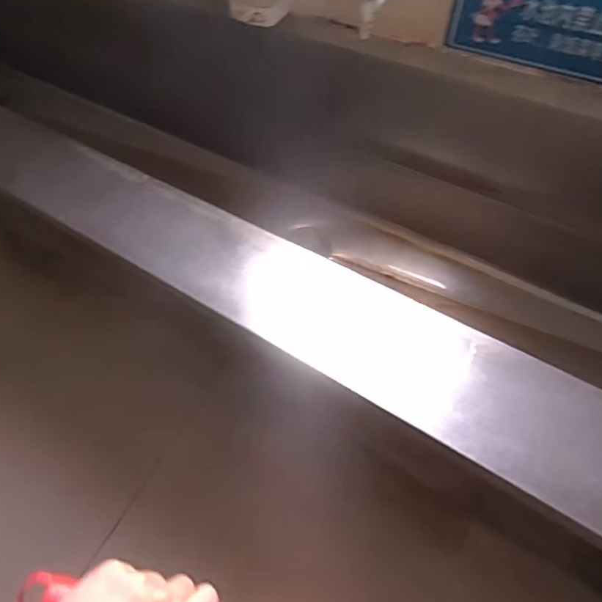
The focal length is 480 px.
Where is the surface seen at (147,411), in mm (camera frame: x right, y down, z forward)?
(-557, 379, 1731)

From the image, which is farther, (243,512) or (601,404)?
(243,512)

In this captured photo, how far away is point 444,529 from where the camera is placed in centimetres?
168.0

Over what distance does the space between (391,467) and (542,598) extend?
1.599 feet

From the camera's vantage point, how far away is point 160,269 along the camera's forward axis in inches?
35.76

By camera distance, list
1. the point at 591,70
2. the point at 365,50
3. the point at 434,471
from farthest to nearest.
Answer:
the point at 434,471, the point at 365,50, the point at 591,70

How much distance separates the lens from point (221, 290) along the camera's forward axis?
0.882 metres

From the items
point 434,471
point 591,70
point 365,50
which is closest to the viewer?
point 591,70

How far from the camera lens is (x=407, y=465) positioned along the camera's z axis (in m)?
1.721

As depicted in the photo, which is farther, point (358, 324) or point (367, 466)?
point (367, 466)

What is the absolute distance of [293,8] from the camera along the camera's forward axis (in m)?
0.910

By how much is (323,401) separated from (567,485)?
111.5cm

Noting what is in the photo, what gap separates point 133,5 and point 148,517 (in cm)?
166.0

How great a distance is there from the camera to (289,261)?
93.7cm

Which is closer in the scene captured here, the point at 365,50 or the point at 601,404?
the point at 601,404

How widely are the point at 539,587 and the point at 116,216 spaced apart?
1.511 m

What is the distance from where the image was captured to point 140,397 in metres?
1.725

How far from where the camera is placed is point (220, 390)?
6.038 ft

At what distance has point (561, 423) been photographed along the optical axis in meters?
0.791

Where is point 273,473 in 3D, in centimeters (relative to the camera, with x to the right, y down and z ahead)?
(-11.4, 59.6, 182.9)

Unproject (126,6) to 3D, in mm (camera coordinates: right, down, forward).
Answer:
(-556, -931, 1335)

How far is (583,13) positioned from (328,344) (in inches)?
26.01

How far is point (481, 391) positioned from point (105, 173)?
87.9cm
